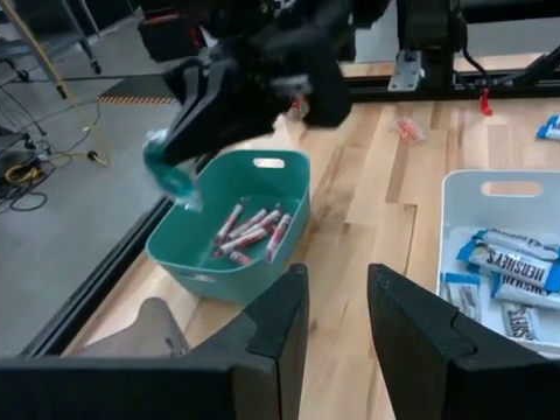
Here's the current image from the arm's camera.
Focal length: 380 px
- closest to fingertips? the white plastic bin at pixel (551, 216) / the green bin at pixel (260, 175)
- The white plastic bin is nearer.
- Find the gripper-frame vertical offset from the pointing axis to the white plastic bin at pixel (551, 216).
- It's 0.083 m down in the gripper's frame.
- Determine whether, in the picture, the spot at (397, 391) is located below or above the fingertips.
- The spot at (397, 391) appears below the fingertips in the picture.
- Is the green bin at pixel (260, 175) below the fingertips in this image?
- No.
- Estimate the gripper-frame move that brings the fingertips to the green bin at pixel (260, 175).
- Go 0.073 m left, 0.077 m down and 0.426 m forward.
